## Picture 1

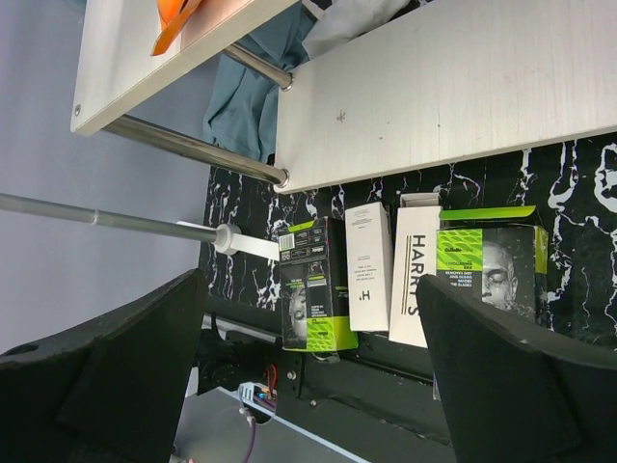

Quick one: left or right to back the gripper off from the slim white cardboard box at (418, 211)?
Left.
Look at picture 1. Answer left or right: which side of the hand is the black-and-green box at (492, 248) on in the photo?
Right.
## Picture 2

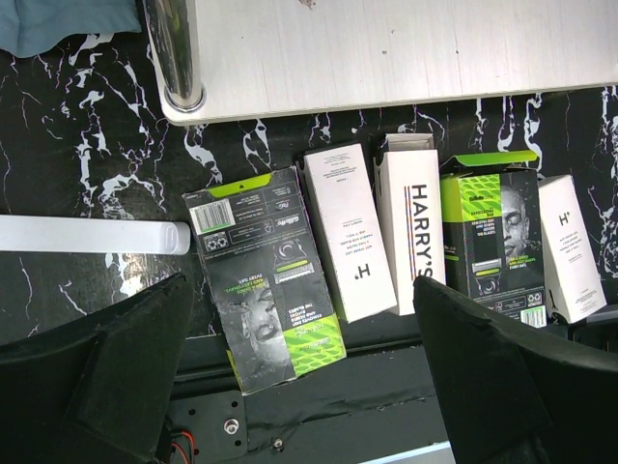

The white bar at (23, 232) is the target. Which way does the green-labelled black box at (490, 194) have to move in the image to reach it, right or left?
Left.
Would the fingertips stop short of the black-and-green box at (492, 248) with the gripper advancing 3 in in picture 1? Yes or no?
Yes.
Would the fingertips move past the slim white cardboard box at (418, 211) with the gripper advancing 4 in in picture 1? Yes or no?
No.
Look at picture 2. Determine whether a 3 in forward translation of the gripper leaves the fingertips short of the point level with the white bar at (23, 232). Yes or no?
Yes.
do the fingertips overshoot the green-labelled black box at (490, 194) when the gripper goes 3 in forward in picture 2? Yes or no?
No.
